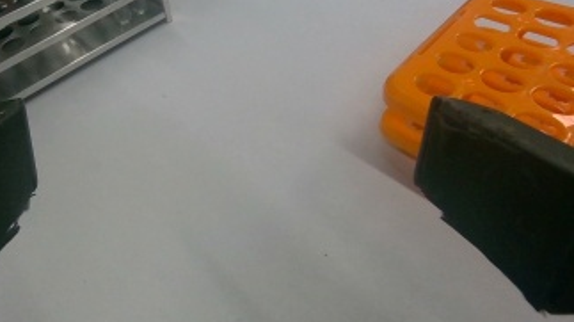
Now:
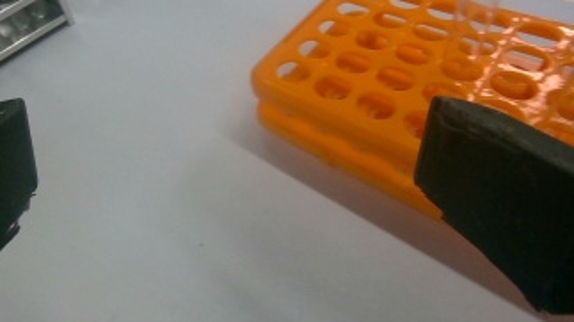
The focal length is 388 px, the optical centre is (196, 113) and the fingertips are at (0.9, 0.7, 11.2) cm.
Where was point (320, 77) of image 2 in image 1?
[466, 93]
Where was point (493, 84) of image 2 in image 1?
out of view
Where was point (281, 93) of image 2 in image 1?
[418, 104]
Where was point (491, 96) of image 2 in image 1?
out of view
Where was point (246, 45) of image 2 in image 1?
[353, 54]
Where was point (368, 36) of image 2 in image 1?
[517, 53]
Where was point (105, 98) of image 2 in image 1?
[211, 98]
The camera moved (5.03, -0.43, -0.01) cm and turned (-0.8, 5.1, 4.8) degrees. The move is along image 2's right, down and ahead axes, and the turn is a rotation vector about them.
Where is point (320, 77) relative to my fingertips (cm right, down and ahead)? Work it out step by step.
Match in image 1: (466, 93)
Lens distortion: small
Corrected for the turn = (466, 93) rotated by (0.8, -5.1, -4.8) degrees = (415, 69)
Disparity in x = 415 − 320 = 95 px
Pixels from centre = 415 − 196 = 219 px
Depth = (focal length × move right − pixels from centre × move ahead) / disparity = (388 × 5.03 − 219 × (-0.01)) / 95 = (1951.64 − (-2.19)) / 95 = 1953.83 / 95 = 20.6 cm
Right of the camera = (x − centre x) × depth / focal length = (320 − 196) × 20.6 / 388 = 6.6 cm
Down from the camera = (y − centre y) × depth / focal length = (77 − 113) × 20.6 / 388 = -1.9 cm
From the fingertips = (right, down, depth) − fingertips = (6.6, -1.9, 20.6) − (0.9, 0.7, 11.2) = (5.7, -2.6, 9.4) cm
Would closing now pinch that exact spot? no
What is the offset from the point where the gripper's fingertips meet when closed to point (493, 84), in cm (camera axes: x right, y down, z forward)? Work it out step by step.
Match in image 1: out of view, so can't triangulate
Depth by eye ≈ 18.1 cm
Right of the camera ≈ 14.0 cm
Down from the camera ≈ -1.4 cm
From the fingertips = (right, down, depth) − fingertips = (14.0, -1.4, 18.1) − (0.9, 0.7, 11.2) = (13.1, -2.1, 6.9) cm
Would closing now pinch that exact spot? no
